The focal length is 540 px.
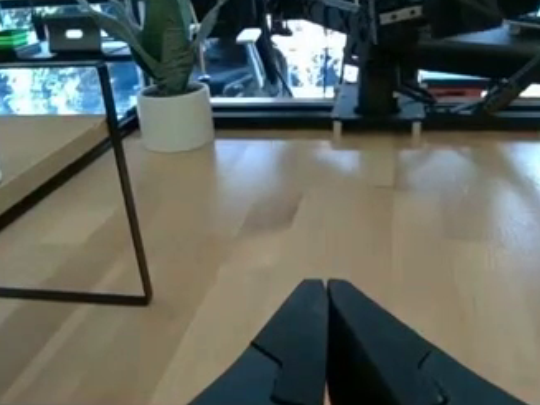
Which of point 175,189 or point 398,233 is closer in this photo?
point 398,233

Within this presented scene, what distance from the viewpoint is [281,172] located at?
646mm

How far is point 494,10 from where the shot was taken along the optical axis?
21.34 inches

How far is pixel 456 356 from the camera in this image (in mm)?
334

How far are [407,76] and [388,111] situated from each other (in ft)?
0.192

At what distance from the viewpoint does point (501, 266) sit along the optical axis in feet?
1.395

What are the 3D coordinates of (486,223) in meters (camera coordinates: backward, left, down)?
(-0.492, -0.201, 0.020)

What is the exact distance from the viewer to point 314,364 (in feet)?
0.225

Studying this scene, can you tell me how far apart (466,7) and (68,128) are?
1.368ft

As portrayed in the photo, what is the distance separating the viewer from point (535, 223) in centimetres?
48.4

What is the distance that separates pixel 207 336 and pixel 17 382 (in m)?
0.125

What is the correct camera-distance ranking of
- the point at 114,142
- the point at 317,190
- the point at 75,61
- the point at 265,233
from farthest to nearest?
1. the point at 75,61
2. the point at 317,190
3. the point at 265,233
4. the point at 114,142

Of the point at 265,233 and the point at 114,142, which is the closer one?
the point at 114,142

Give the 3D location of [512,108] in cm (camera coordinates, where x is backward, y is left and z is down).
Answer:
(-77.4, -35.4, -13.7)

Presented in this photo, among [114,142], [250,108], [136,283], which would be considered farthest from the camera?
[250,108]

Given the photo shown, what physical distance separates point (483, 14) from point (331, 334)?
54.1 centimetres

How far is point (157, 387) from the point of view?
0.330m

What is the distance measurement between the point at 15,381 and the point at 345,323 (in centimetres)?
32.9

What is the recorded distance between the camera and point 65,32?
2043 mm

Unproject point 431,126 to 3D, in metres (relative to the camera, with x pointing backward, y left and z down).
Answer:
(-0.762, -0.231, -0.108)

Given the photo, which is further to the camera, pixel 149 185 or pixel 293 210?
pixel 149 185

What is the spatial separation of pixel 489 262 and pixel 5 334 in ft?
1.244

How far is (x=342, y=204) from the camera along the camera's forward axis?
55.1 cm
